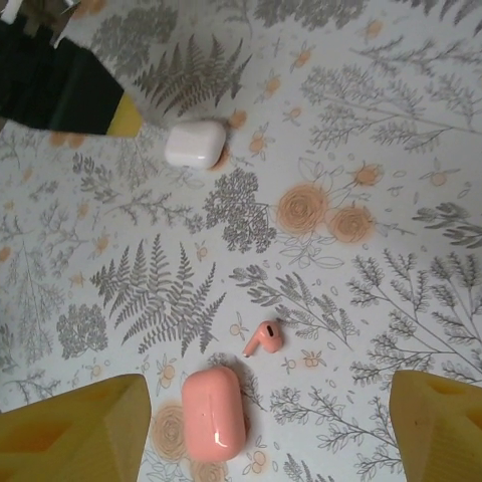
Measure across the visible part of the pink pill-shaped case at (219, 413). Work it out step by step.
Physical size ≈ 4.3 cm
Edge pixels: (182, 416), (245, 412)
Size in the image = √((245 - 182)² + (416 - 412)²) = 63 px
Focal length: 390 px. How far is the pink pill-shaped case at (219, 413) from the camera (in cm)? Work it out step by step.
Depth = focal length × physical size / size in the image = 390 × 4.3 / 63 = 26.6 cm
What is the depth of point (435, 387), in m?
0.08
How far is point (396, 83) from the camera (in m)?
0.30
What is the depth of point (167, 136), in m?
0.40
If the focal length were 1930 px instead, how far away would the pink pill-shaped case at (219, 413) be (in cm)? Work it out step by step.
Depth = focal length × physical size / size in the image = 1930 × 4.3 / 63 = 131.7 cm
